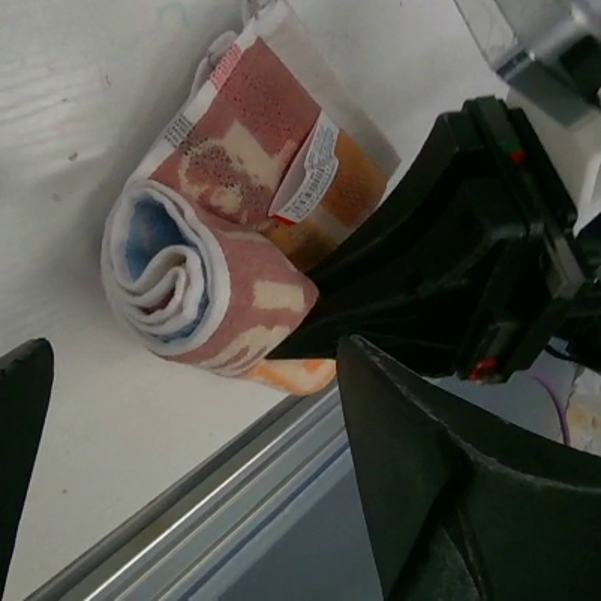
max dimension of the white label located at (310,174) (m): 0.047
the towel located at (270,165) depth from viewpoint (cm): 23.7
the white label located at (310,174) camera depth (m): 0.244
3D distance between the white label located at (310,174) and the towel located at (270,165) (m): 0.019
